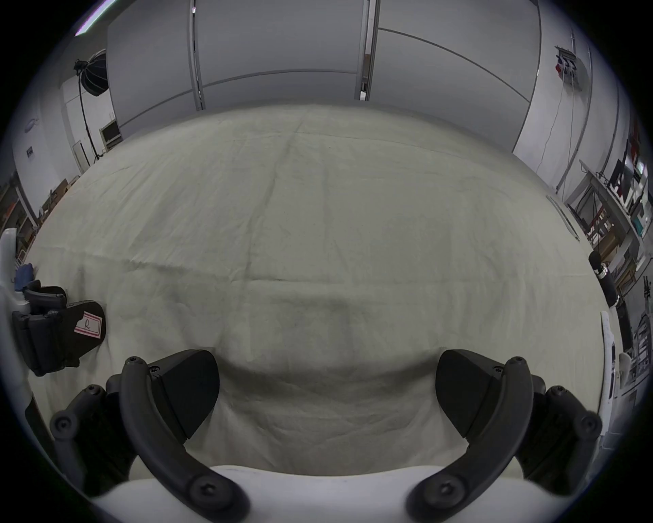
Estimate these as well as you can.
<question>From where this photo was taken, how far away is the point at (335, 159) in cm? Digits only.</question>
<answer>16.5</answer>
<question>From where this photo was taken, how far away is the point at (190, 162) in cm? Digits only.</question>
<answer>16.9</answer>
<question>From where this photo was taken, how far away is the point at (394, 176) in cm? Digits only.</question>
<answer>15.6</answer>
